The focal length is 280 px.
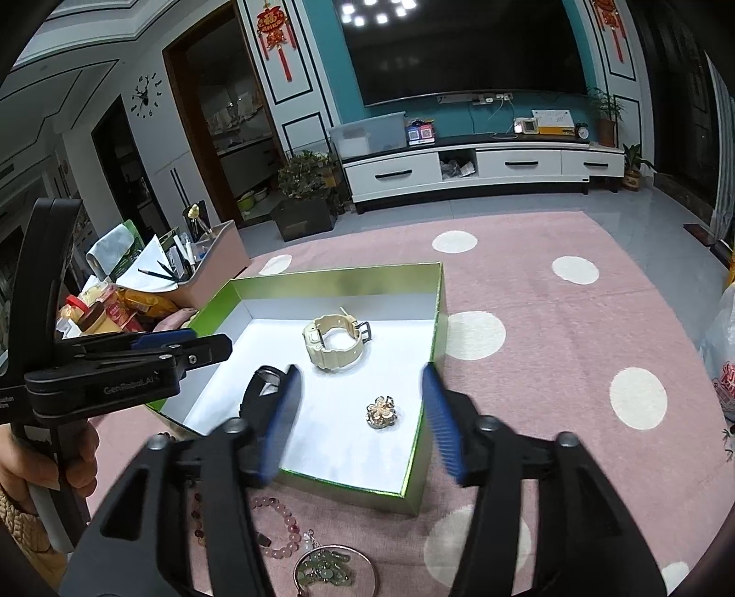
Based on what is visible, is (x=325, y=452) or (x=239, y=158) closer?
(x=325, y=452)

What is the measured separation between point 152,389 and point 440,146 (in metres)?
1.775

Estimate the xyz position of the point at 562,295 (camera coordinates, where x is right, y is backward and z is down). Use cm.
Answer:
(23.4, -27.3, -0.4)

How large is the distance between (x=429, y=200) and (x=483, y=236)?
1.479 m

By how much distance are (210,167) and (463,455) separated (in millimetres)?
2919

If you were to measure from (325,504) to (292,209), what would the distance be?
1.764m

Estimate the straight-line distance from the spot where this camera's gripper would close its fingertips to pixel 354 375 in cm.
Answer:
14.5

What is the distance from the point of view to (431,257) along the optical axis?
40.5cm

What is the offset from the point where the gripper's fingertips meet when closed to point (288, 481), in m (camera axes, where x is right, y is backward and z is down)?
(-0.053, -0.031, 0.089)

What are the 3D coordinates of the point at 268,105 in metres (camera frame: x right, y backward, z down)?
(-0.728, -1.696, -1.463)

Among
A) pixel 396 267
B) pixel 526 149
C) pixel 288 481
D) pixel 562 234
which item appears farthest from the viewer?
pixel 526 149

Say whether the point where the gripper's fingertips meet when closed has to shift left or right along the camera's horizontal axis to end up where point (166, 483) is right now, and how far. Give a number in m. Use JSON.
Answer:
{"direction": "left", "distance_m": 0.054}

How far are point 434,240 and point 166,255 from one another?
52.6cm

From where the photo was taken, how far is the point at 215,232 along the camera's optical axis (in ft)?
1.720

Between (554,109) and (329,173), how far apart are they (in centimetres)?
174.8

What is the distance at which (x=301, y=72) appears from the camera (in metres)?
1.508

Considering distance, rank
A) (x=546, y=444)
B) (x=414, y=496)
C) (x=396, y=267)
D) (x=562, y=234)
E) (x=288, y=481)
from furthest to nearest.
1. (x=562, y=234)
2. (x=396, y=267)
3. (x=288, y=481)
4. (x=414, y=496)
5. (x=546, y=444)

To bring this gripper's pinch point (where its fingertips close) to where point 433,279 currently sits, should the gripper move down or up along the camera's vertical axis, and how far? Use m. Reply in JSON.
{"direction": "up", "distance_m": 0.054}

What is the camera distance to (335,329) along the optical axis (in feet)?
1.076

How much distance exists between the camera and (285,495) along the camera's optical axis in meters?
0.181

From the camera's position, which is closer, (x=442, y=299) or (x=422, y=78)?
(x=442, y=299)

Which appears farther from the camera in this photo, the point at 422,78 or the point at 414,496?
the point at 422,78

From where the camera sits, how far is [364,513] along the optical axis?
160 millimetres

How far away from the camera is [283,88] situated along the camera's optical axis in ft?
5.239

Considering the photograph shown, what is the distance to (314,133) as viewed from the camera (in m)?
1.809

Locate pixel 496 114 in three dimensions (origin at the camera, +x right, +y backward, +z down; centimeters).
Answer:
(92.1, -150.1, -127.7)

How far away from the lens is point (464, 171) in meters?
1.599
